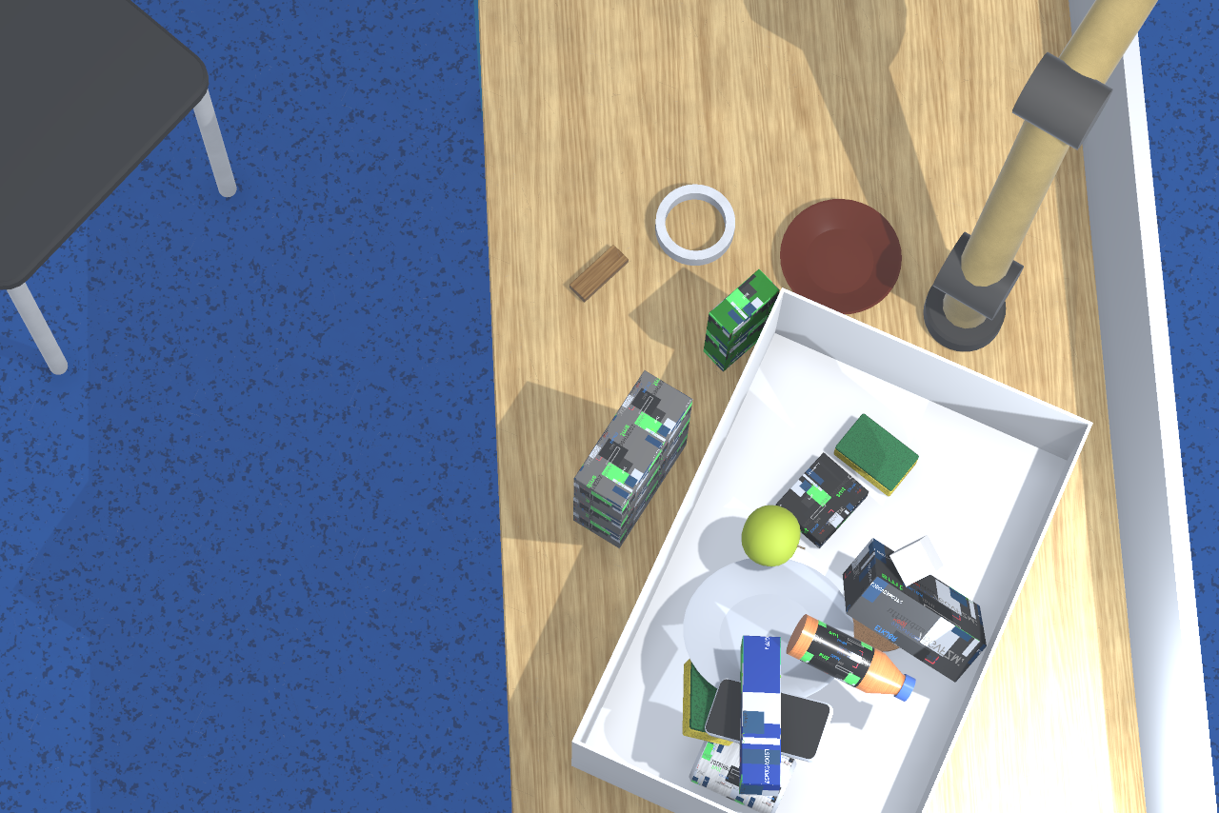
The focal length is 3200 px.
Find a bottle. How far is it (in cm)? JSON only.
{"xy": [848, 659], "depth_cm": 369.6}
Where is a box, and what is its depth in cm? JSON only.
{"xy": [914, 612], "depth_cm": 373.4}
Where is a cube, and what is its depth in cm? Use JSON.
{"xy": [916, 560], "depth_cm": 372.8}
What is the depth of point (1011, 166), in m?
3.57
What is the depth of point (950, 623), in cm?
373.9
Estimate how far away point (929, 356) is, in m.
3.79
